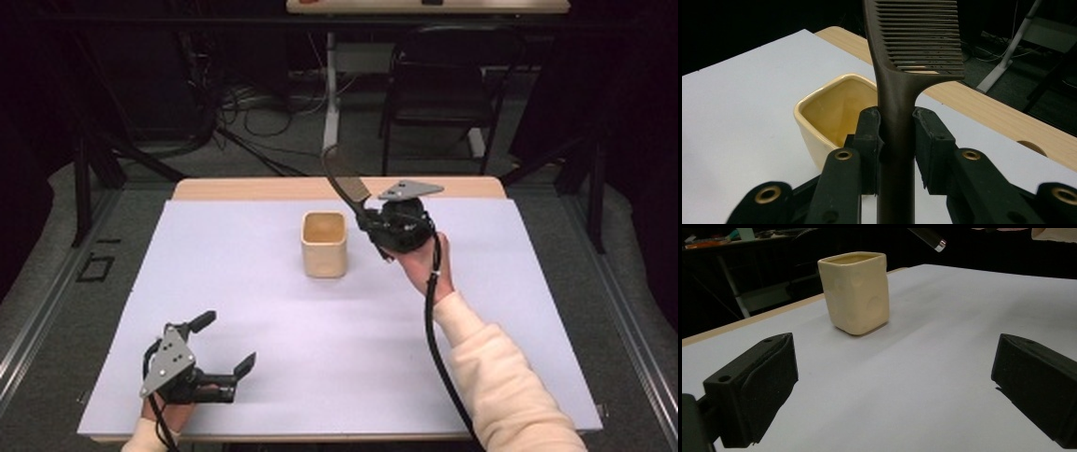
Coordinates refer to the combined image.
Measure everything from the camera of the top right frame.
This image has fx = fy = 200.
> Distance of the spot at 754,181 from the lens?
249 mm
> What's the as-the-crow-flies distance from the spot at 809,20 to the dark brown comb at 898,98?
1277 mm
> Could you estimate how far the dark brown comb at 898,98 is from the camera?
84 mm
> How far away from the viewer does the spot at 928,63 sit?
88 mm
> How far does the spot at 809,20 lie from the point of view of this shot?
1173 mm
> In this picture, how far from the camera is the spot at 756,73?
391 mm
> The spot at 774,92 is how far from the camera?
356 mm
